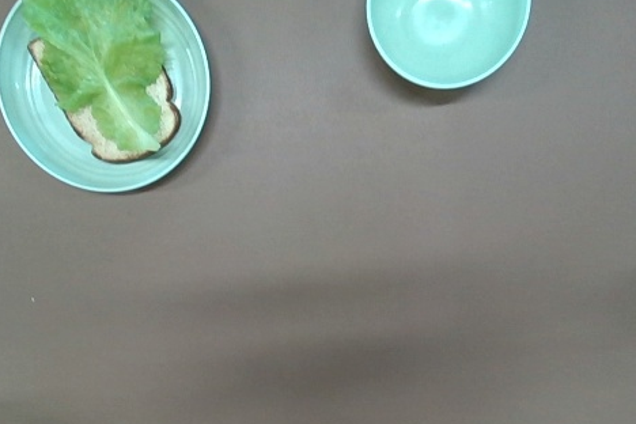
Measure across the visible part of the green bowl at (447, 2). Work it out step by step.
Physical size ≈ 13.3 cm
Opposite edges: (367, 15), (527, 15)
Apparent size = 527 - 367 = 160 px
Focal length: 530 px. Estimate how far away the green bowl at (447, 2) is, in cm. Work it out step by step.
Depth = focal length · physical size / apparent size = 530 · 13.3 / 160 = 44.1 cm
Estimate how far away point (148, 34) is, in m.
0.465
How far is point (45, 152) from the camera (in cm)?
49.7
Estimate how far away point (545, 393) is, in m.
0.546
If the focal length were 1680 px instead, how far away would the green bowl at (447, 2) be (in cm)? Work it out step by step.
Depth = focal length · physical size / apparent size = 1680 · 13.3 / 160 = 139.7 cm
